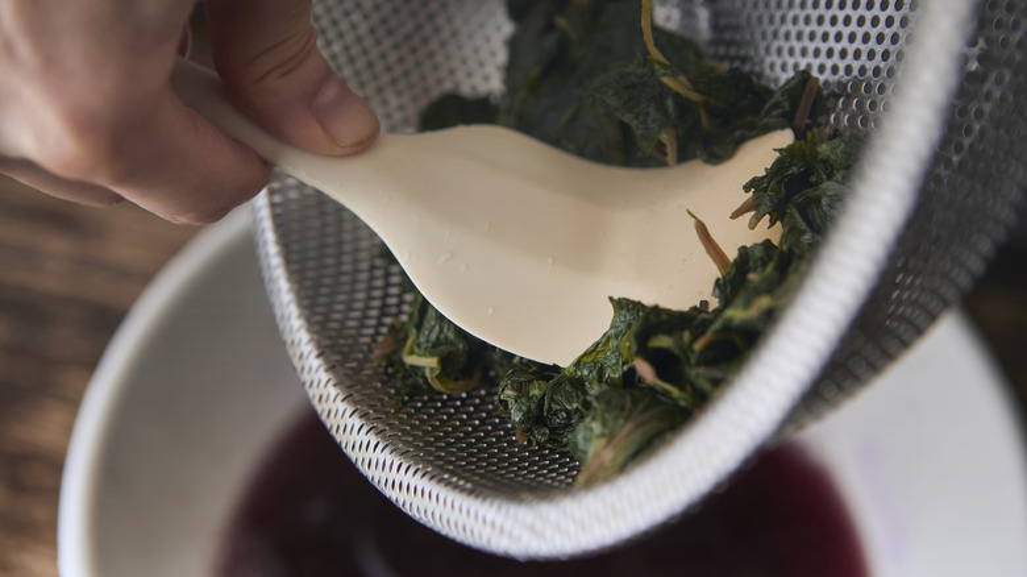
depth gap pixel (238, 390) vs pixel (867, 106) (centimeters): 10
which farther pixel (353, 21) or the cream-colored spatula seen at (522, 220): pixel (353, 21)
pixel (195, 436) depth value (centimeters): 39
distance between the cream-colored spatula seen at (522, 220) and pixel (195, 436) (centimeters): 15
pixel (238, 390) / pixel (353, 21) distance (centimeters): 13
